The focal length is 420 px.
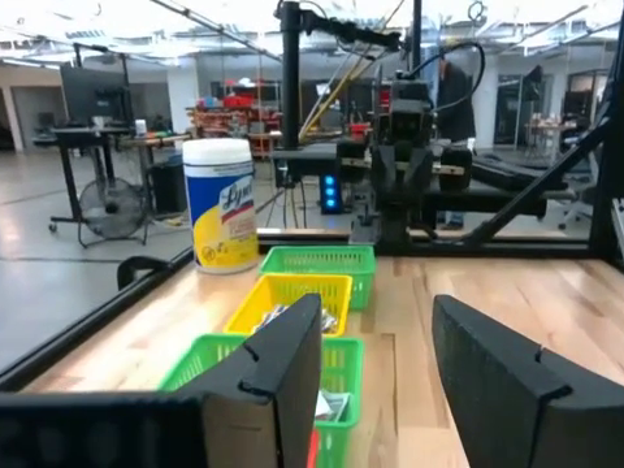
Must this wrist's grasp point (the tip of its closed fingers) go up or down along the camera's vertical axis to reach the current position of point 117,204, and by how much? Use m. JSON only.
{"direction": "up", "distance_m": 0.271}

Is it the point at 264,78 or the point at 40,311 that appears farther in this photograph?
the point at 264,78

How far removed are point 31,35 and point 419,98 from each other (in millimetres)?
6028

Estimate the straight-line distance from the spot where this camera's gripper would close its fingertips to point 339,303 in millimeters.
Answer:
458

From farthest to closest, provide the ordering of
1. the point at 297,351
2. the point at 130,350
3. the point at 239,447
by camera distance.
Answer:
the point at 130,350 → the point at 297,351 → the point at 239,447

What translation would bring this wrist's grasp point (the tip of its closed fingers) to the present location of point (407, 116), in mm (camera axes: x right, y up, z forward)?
(111, 178, 451)

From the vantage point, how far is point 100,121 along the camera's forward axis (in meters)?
3.802

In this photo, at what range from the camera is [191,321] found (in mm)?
588

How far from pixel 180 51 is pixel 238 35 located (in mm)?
714

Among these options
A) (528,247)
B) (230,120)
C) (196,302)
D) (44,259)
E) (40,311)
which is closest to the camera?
(196,302)

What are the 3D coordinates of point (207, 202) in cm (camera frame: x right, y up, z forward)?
(-17.5, 5.3, 72.5)

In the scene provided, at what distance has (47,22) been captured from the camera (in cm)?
500.7

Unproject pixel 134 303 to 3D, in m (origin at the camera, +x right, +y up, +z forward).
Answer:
(-0.266, -0.105, 0.651)

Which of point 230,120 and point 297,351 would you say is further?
point 230,120

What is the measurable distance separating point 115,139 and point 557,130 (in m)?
4.282

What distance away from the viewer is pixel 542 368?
65 mm

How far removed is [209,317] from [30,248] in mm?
3772

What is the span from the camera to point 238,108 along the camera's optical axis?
4.682 m

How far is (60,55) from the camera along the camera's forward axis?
16.946 feet

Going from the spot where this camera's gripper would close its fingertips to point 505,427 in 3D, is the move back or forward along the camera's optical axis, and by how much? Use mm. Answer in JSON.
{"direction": "back", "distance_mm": 42}

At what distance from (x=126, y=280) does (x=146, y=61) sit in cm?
475.5

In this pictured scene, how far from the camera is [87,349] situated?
53.1cm

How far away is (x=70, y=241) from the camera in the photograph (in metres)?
3.809

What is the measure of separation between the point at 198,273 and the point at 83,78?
3720mm

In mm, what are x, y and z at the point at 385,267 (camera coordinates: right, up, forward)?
(136, -61, 768)

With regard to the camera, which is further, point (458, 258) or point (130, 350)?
point (458, 258)

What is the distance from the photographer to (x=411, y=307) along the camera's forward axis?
603mm
